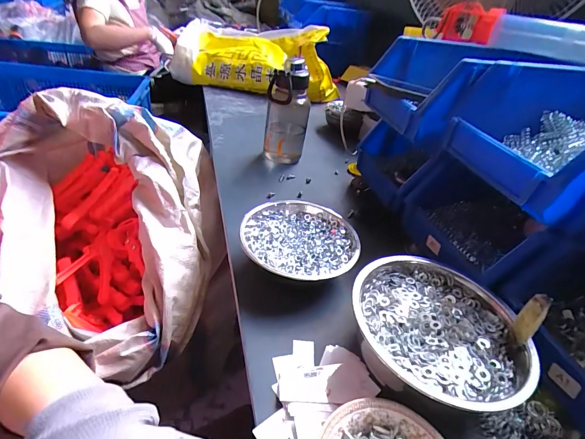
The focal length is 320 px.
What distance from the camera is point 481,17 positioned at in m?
0.67

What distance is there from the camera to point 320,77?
1124mm

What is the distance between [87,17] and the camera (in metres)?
1.25

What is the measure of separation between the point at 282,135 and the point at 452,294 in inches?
19.05

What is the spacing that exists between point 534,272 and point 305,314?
11.01 inches

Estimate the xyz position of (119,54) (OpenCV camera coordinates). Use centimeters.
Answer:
(-76.6, -72.8, 142.9)

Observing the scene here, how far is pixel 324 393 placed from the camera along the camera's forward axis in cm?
33.4

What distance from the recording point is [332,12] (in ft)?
4.75

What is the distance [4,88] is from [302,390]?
75.56 inches

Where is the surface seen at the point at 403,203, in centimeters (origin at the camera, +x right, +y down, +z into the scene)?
(19.5, -2.9, 56.7)

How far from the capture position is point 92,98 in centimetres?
61.4

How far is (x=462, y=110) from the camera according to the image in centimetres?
48.4

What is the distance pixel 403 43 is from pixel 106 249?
0.76m

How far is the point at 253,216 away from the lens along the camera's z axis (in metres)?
0.49

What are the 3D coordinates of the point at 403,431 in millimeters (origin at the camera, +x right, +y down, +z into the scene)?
(99, 189, 288)

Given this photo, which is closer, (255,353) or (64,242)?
(255,353)

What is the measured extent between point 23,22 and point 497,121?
210.2 cm

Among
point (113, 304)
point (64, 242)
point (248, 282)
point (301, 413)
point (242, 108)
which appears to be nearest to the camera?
point (301, 413)

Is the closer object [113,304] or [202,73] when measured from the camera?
[113,304]

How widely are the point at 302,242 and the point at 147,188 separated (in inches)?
12.86

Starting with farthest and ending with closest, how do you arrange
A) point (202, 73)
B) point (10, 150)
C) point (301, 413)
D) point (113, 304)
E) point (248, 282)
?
point (202, 73) → point (113, 304) → point (10, 150) → point (248, 282) → point (301, 413)

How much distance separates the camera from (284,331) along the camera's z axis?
39.4 cm

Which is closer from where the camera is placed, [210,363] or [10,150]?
[10,150]
